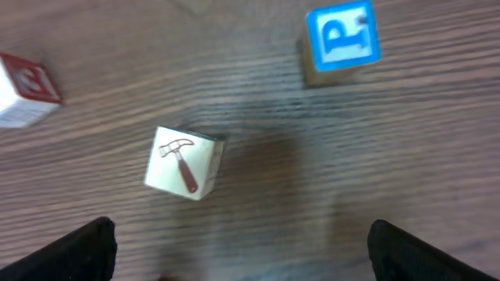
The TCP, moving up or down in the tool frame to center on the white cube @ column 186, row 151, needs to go fifteen millimetres up.
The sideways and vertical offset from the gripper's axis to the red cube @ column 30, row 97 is one hundred twenty-one millimetres to the left and thirty-five millimetres up.
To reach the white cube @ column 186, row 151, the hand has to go left.
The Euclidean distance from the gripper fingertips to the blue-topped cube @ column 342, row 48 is ninety-one millimetres.
